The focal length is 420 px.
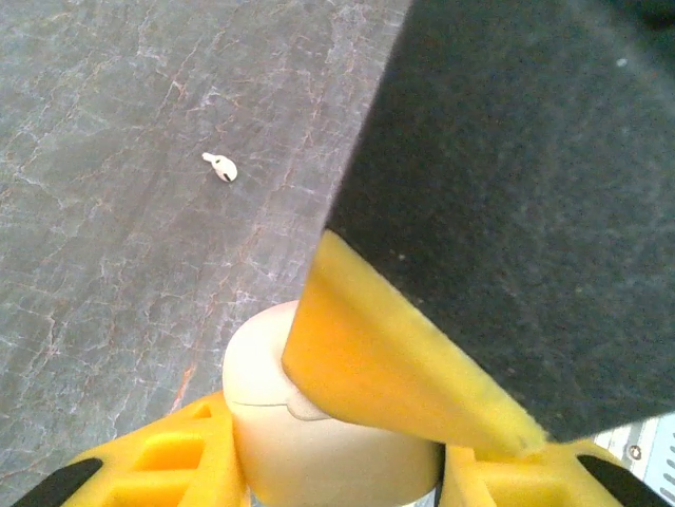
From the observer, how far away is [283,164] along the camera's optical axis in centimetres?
34.3

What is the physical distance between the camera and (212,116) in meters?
0.348

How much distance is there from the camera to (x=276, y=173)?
339 millimetres

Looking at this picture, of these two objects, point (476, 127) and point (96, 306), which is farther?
point (96, 306)

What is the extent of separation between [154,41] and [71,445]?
32.6 centimetres

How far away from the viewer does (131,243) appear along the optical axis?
296 mm

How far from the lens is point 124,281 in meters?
0.286

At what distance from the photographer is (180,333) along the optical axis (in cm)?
28.0

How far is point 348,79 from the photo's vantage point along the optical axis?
39.1 centimetres

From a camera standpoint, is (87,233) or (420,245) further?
(87,233)

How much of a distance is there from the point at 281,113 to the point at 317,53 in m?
0.084

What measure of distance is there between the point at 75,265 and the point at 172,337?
8.4cm

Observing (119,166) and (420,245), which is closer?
(420,245)

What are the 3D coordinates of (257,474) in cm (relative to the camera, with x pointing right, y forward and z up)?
(-1.4, 7.9, -4.2)

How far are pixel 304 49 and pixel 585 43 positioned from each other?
40.8cm

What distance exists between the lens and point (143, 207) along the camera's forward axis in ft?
1.009

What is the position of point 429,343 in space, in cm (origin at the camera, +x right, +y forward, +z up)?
(1.1, 4.5, -1.0)

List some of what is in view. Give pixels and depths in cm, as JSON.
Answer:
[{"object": "white case", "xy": [317, 445], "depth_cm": 7.5}]
